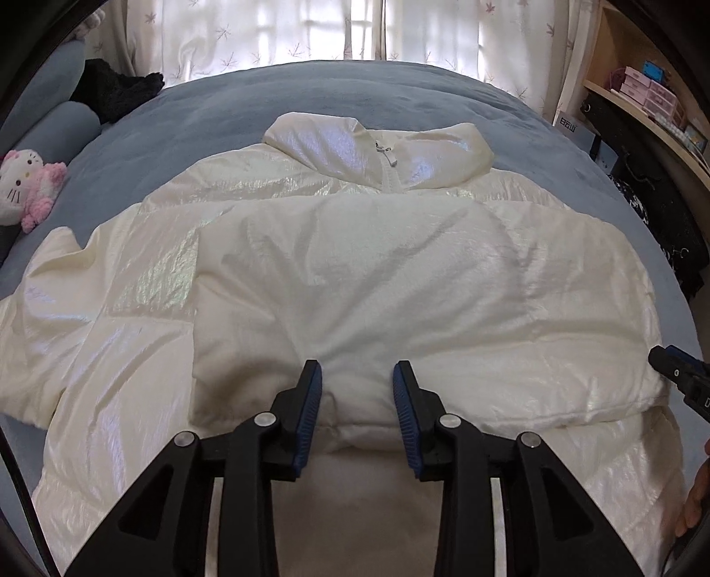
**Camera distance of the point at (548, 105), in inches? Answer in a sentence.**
From the lens, the point at (548, 105) is about 27 in away.

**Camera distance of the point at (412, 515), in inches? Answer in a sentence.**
From the lens, the point at (412, 515) is about 3 in away.

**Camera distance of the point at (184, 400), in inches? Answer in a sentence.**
From the lens, the point at (184, 400) is about 4 in away.

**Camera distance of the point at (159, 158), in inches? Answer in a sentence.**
From the lens, the point at (159, 158) is about 12 in away.

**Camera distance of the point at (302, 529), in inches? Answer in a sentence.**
From the lens, the point at (302, 529) is about 3 in away.

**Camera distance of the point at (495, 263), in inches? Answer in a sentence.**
From the lens, the point at (495, 263) is about 5 in away.

